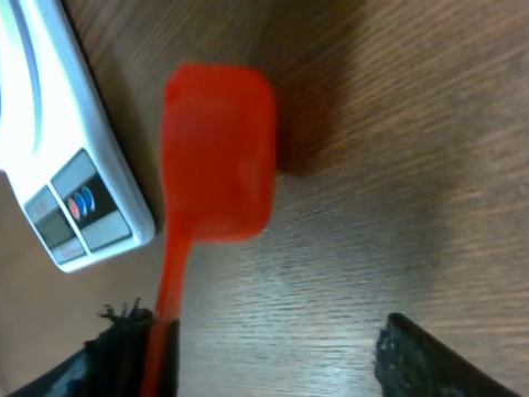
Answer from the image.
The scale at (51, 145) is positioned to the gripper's left.
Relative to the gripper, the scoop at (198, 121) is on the left.
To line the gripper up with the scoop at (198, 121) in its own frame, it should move 2.0 cm to the left and 5.0 cm up.
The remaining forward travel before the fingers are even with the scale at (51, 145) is 13.9 cm.
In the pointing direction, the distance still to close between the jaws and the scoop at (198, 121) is 2.4 cm.
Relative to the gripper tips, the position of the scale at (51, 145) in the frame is higher.
